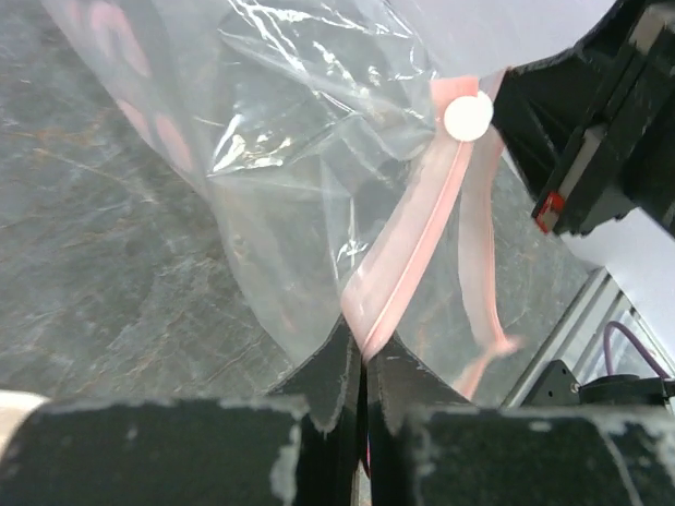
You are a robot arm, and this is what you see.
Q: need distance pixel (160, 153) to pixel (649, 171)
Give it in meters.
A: 0.348 m
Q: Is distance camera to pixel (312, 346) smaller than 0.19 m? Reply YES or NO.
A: NO
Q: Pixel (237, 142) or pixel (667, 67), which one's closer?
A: pixel (667, 67)
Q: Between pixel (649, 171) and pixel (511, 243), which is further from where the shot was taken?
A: pixel (511, 243)
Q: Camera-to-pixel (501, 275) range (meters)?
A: 0.531 m
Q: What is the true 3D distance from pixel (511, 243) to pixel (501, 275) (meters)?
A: 0.056 m
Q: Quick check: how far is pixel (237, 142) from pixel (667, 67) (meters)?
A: 0.334 m
